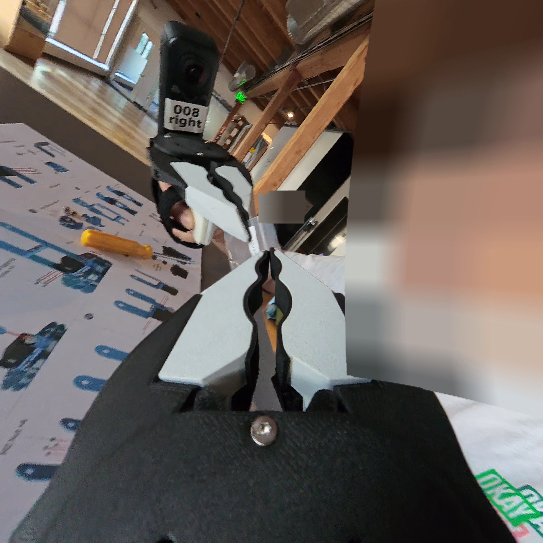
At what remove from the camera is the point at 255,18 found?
14.004 ft

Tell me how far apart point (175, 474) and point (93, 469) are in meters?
0.02

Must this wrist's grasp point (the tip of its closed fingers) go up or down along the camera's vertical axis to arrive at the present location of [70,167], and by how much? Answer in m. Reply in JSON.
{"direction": "up", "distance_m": 0.134}

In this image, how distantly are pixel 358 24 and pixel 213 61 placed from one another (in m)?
3.29

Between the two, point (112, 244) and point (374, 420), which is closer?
point (374, 420)

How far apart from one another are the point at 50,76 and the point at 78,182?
6661 mm

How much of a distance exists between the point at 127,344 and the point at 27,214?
16.3 centimetres

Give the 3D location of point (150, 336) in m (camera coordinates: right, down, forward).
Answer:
(-0.041, 0.022, 0.078)

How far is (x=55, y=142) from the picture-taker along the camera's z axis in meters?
0.35

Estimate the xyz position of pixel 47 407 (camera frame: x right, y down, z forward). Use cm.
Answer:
(-12.4, 7.5, 12.6)

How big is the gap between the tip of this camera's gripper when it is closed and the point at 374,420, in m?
0.11

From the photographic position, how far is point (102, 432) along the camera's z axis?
5.4 centimetres

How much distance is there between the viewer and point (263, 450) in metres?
0.05

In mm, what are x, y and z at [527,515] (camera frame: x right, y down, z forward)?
(176, 168, 157)

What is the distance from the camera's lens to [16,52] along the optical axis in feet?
12.99

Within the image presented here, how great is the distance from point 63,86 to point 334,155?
18.000ft

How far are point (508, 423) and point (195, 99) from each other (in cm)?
39.2

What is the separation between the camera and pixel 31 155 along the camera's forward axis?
0.28m

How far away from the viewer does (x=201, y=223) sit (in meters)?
0.20

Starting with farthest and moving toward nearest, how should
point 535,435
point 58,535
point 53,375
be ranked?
1. point 535,435
2. point 53,375
3. point 58,535

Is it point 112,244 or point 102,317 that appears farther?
point 112,244

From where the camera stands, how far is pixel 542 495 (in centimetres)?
15.9

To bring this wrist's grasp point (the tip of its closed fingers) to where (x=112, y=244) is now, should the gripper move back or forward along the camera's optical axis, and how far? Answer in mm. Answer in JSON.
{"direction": "forward", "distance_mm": 90}

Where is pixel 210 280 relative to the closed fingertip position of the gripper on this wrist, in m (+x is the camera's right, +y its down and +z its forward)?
(-0.093, 0.028, 0.197)

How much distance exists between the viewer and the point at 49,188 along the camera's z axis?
26.1cm

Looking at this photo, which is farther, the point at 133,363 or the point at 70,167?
the point at 70,167

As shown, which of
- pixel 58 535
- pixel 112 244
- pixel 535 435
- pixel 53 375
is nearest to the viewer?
pixel 58 535
